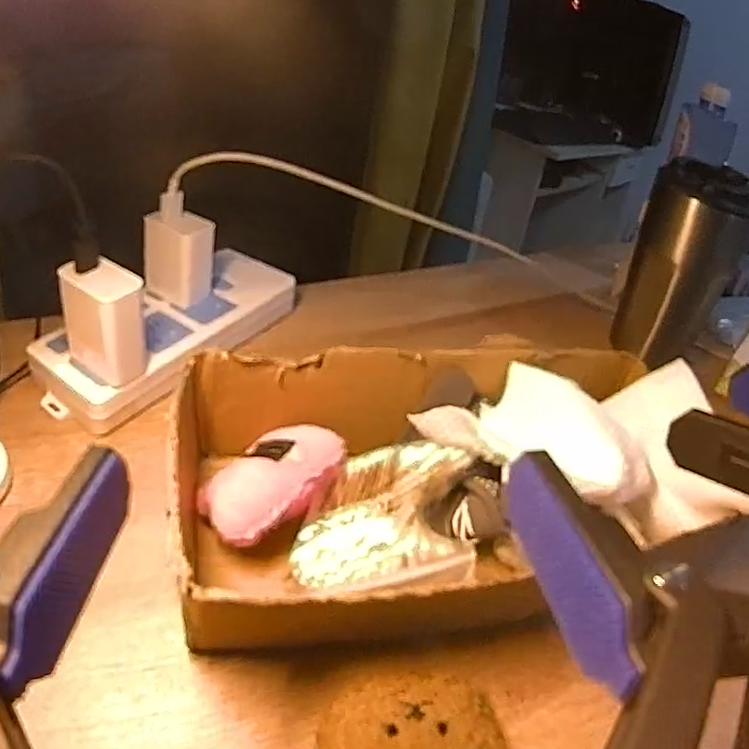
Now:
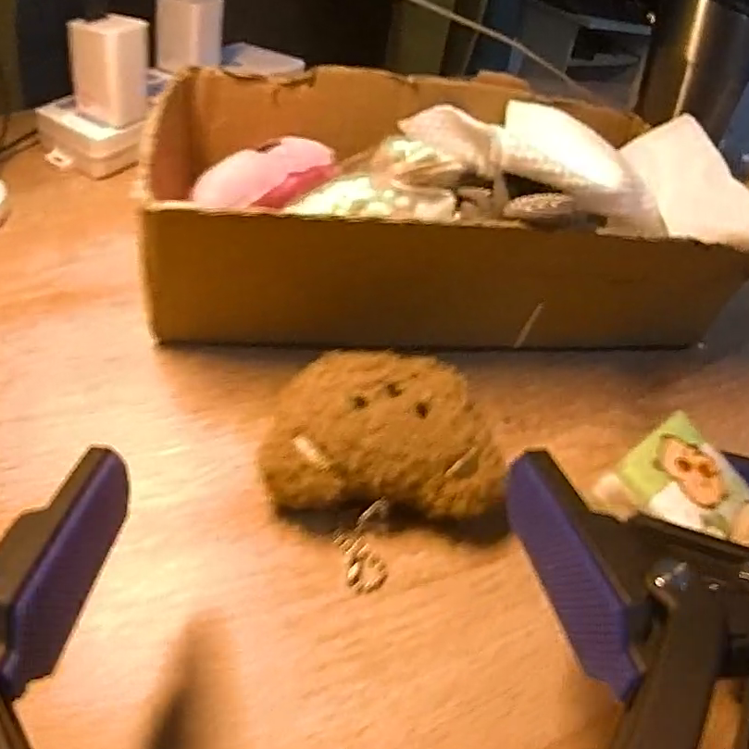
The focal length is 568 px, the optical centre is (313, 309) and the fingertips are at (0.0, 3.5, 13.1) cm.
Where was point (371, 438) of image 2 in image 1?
out of view
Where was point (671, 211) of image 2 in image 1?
[663, 471]
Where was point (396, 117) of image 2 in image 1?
[406, 406]
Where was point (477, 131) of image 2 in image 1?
[484, 427]
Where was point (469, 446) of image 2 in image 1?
out of view
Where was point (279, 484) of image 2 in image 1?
out of view
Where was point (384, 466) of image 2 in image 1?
out of view
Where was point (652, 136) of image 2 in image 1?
[645, 383]
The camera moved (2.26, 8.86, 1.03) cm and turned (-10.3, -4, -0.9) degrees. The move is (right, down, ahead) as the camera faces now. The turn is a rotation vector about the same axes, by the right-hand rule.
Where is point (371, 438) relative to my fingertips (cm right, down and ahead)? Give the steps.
In image 1: out of view, so can't triangulate
Estimated depth ≈ 15.8 cm
Right of the camera = (x - centre x) × depth / focal length = (371 - 313) × 15.8 / 568 = 1.6 cm
Down from the camera = (y - centre y) × depth / focal length = (438 - 309) × 15.8 / 568 = 3.6 cm
From the fingertips = (right, down, depth) - fingertips = (1.6, 3.6, 15.8) - (0.0, 3.5, 13.1) = (1.6, 0.1, 2.7) cm
Between the fingers? no
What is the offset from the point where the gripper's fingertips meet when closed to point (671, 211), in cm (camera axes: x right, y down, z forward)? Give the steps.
In image 1: (663, 471)
Lens distortion: too large to triangulate
Estimated depth ≈ 23.5 cm
Right of the camera ≈ 17.5 cm
Down from the camera ≈ -4.8 cm
From the fingertips = (right, down, depth) - fingertips = (17.5, -4.8, 23.5) - (0.0, 3.5, 13.1) = (17.5, -8.3, 10.4) cm
Between the fingers? no
